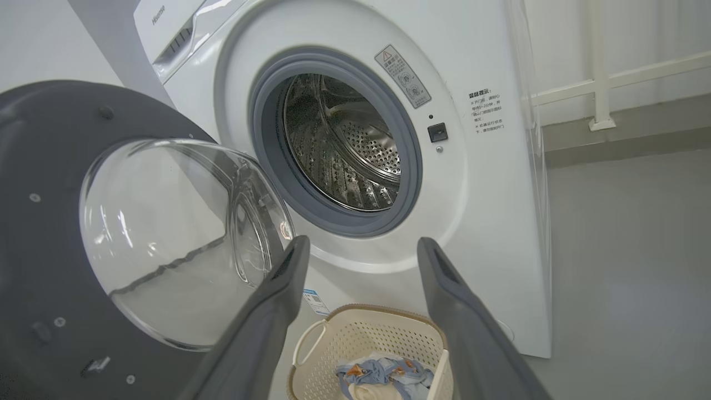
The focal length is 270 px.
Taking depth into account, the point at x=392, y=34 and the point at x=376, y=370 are 20.2in apart.
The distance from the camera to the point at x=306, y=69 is 14.6in.
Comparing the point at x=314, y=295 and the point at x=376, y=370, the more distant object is the point at x=314, y=295.
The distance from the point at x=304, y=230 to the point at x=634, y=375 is 23.6in.
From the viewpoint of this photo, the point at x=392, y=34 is 11.5in away.
